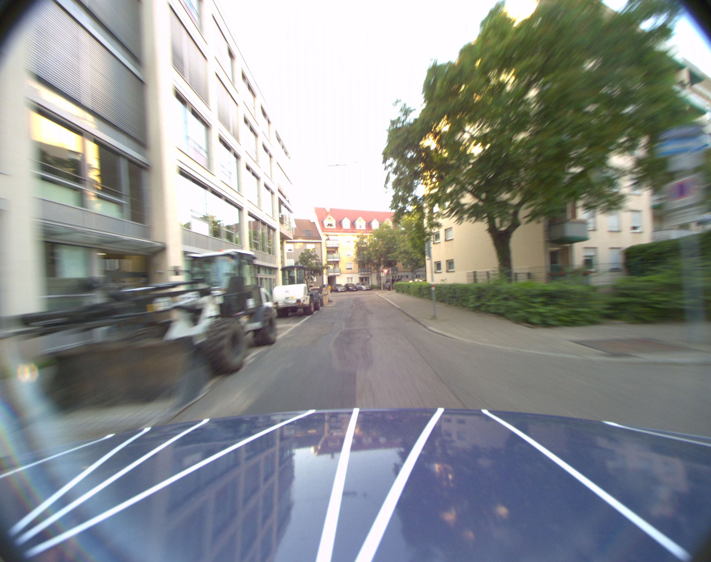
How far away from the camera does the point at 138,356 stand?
3.24 m

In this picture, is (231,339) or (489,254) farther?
(489,254)

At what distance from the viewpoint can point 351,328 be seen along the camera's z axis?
30.3 feet

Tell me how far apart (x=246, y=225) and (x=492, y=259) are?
16.9 m

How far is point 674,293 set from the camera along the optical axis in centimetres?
687

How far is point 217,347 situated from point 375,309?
36.0ft

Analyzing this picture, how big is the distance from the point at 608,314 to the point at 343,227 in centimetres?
4767

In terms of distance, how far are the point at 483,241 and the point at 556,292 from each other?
12.6 metres

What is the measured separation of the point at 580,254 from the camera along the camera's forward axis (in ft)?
52.1

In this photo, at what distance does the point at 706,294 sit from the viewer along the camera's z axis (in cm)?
678

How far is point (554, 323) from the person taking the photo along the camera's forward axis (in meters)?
6.92

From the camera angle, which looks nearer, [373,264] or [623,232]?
[623,232]

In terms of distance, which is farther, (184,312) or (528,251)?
(528,251)

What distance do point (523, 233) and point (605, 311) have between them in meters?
10.6

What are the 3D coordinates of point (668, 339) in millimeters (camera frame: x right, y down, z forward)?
(7160, 1286, 5733)

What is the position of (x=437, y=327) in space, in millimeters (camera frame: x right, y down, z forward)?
(2733, 1487, 8435)

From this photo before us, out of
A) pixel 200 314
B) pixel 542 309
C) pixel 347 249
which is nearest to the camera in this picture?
pixel 200 314

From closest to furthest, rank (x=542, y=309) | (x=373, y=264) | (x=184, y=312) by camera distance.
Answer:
(x=184, y=312) < (x=542, y=309) < (x=373, y=264)

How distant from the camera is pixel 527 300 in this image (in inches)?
295

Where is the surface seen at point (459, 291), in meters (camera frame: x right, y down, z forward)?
(4.83, 0.37, 11.72)

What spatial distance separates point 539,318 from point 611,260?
646 inches

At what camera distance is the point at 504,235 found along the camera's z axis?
42.6 ft

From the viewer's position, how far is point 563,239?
13986 millimetres
